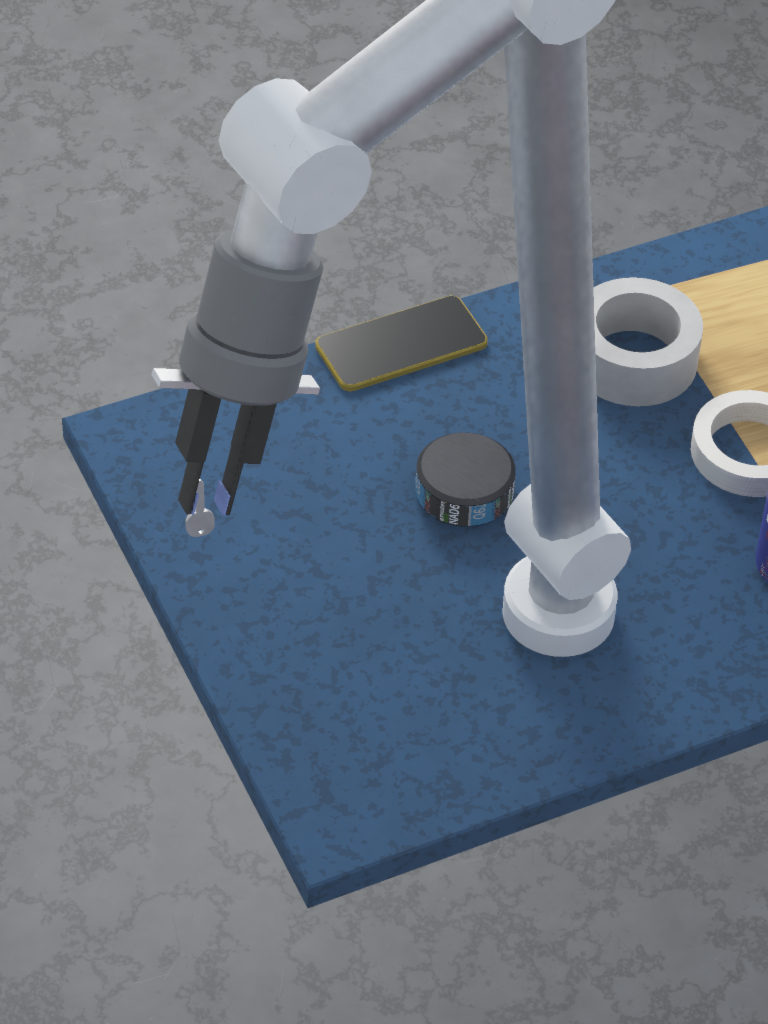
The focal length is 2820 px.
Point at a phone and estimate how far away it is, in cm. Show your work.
Pixel: (401, 343)
Edge pixels: (327, 366), (474, 319)
Span in pixels = √((474 − 327)² + (366 − 319)²) = 154 px
Real span ≈ 14.6 cm
Distance = focal length × real span ÷ span in pixels = 2820 × 14.6 ÷ 154 = 267.4 cm
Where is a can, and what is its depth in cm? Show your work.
Pixel: (465, 479)
Edge pixels: (416, 476), (514, 482)
Span in pixels = √((514 − 416)² + (482 − 476)²) = 98 px
Real span ≈ 8.3 cm
Distance = focal length × real span ÷ span in pixels = 2820 × 8.3 ÷ 98 = 238.8 cm
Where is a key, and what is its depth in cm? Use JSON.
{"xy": [200, 516], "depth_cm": 198.0}
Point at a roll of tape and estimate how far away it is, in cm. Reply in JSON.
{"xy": [655, 319], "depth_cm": 255.3}
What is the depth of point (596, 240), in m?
3.79
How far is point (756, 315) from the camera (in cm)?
259.0
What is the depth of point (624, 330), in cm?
257.1
